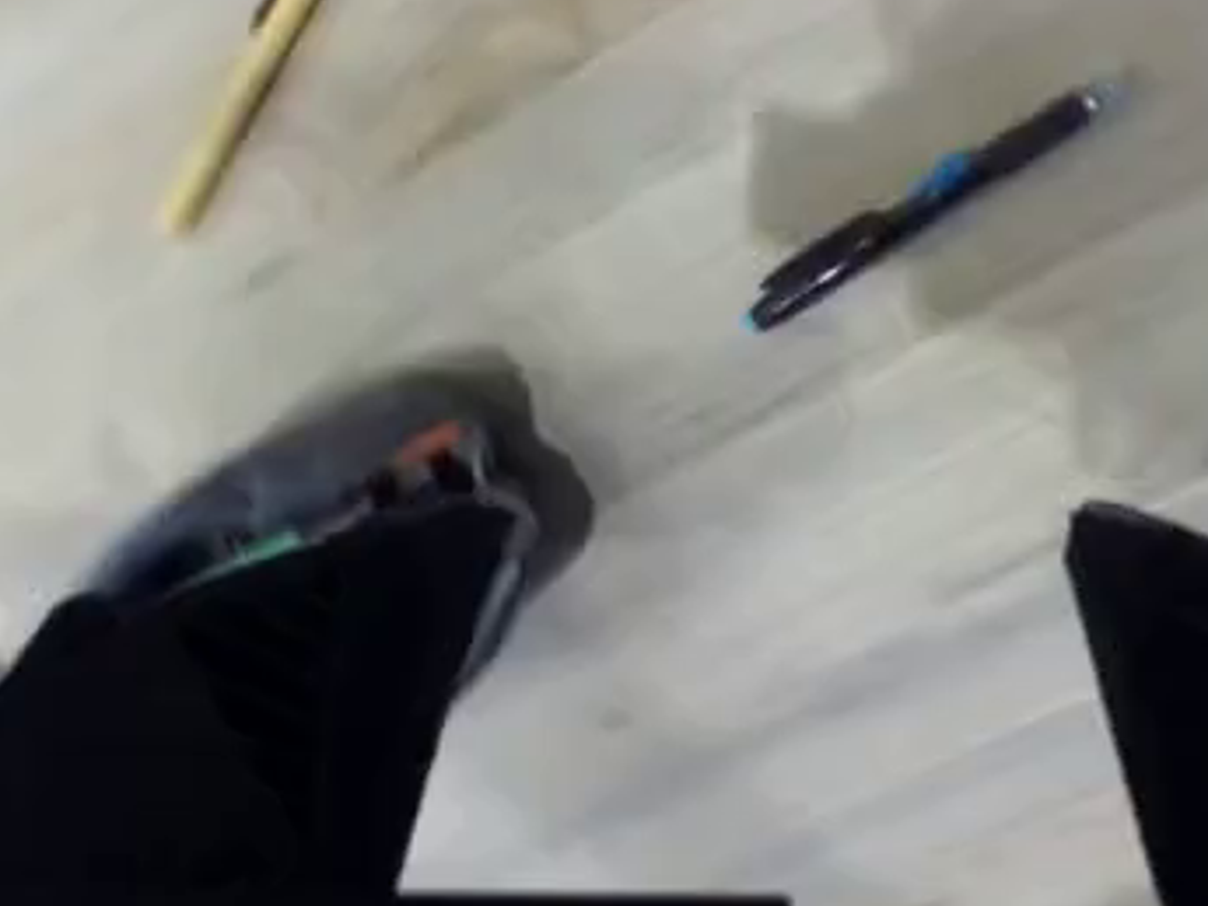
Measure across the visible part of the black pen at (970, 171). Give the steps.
True span ≈ 13.6 cm
Edge pixels: (745, 317), (1104, 85)
Span in the image = √((1104 - 745)² + (317 - 85)²) = 427 px
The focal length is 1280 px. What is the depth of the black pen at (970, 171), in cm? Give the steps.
Depth = focal length · true span / span in the image = 1280 · 13.6 / 427 = 40.8 cm
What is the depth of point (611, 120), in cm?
43.0
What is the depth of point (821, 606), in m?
0.471
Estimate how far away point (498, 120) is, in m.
0.436
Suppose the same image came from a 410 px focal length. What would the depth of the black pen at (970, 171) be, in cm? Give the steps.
Depth = focal length · true span / span in the image = 410 · 13.6 / 427 = 13.1 cm
